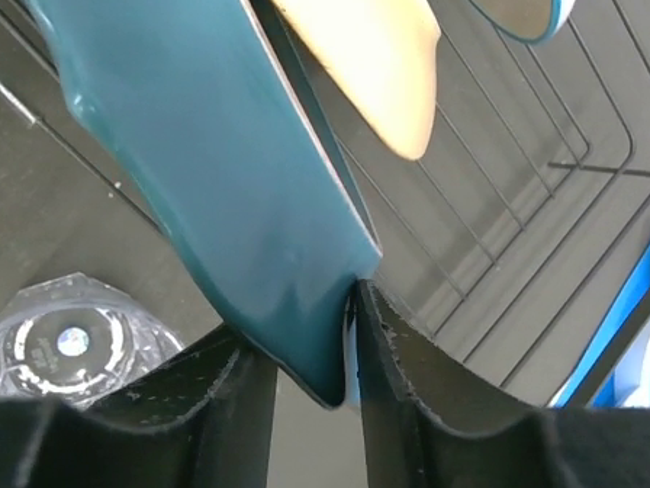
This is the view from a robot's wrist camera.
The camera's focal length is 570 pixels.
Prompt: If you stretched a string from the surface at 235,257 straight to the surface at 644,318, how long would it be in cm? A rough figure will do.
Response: 25 cm.

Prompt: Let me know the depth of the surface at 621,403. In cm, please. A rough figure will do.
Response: 41 cm.

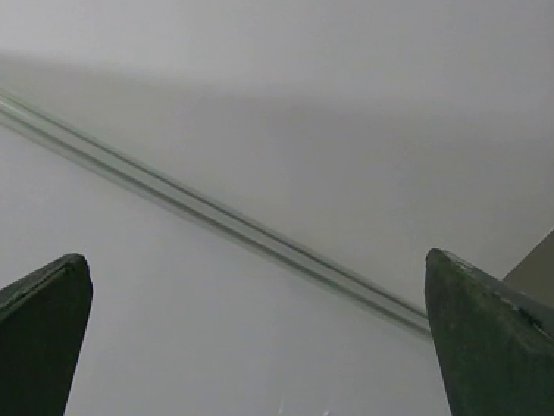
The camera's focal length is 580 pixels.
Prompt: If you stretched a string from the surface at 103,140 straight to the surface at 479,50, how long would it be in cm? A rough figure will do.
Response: 48 cm.

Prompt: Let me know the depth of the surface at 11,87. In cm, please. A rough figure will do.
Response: 72 cm.

